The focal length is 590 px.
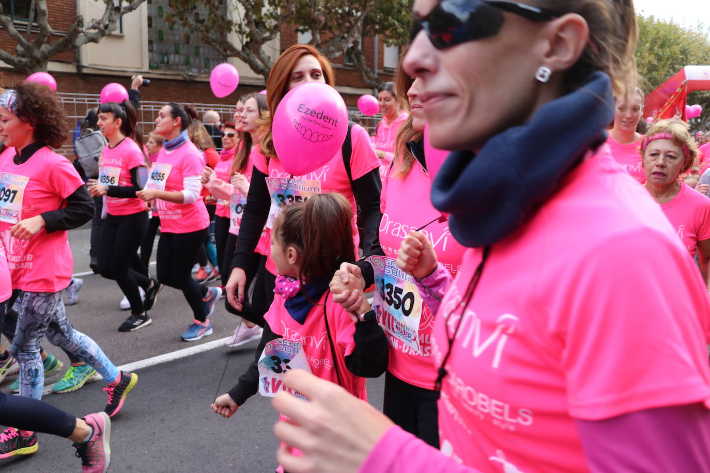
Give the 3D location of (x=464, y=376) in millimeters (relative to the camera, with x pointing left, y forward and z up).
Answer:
(-161, 864, -206)

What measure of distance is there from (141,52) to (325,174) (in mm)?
16616

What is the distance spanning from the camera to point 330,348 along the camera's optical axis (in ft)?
7.88

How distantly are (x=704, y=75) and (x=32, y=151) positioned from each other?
611 inches

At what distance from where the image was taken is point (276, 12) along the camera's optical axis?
55.5 ft

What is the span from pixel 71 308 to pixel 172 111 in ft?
7.88

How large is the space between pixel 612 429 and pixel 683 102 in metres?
13.9

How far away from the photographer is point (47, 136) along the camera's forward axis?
3.80m

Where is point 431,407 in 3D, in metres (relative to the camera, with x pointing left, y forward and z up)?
(-0.27, 2.08, -0.60)

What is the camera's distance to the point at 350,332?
2.29 metres

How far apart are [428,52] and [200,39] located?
53.2 ft

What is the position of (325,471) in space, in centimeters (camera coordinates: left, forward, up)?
(4, 76, -30)

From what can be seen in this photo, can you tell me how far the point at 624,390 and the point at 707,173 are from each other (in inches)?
237

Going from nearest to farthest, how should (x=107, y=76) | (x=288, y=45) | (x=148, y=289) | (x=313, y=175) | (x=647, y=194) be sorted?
(x=647, y=194) < (x=313, y=175) < (x=148, y=289) < (x=107, y=76) < (x=288, y=45)

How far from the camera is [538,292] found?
0.73m

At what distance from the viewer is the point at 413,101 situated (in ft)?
7.15

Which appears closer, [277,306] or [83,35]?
[277,306]

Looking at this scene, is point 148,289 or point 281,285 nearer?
point 281,285

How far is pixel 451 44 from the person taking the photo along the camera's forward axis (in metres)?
0.86

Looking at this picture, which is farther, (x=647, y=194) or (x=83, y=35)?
(x=83, y=35)

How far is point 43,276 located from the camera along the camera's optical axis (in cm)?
357

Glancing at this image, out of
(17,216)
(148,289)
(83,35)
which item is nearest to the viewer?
(17,216)

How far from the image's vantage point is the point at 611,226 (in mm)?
680
